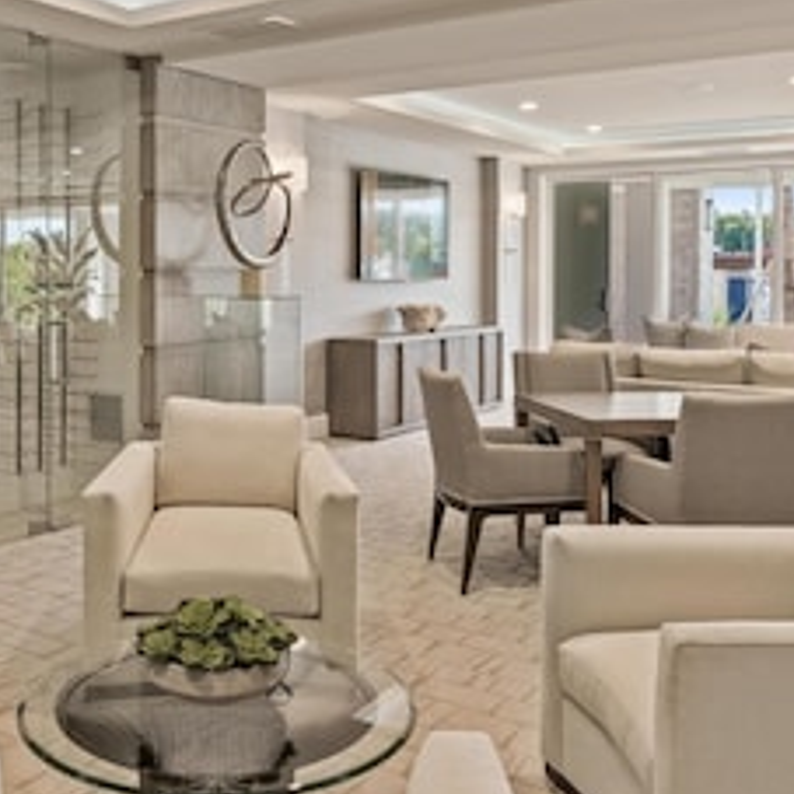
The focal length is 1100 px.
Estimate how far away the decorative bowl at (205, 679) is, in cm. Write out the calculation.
Opposite edges: (144, 682), (287, 676)
True size ≈ 30.7 cm
Apparent size = √((287 - 144)² + (682 - 676)²) = 143 px
Distance = focal length · true size / apparent size = 1100 · 30.7 / 143 = 236.2 cm
